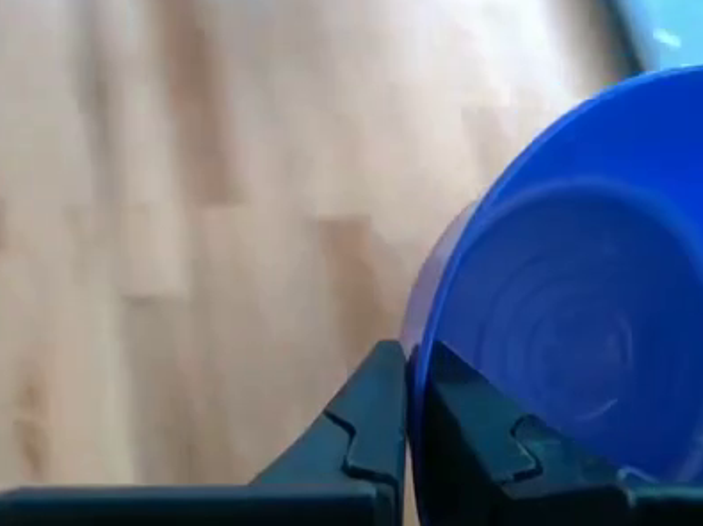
Comparing point (604, 48) with point (20, 221), the object at greater depth is point (604, 48).
Point (72, 91) has a depth from the camera of 14.2in.
The picture puts point (673, 159) at a depth of 5.8in.
Looking through the camera, point (534, 57) is about 17.5in away.
Measured from the camera, point (385, 210) is 15.2in away.
As far as I can tell, point (123, 262) is 13.4in from the camera.
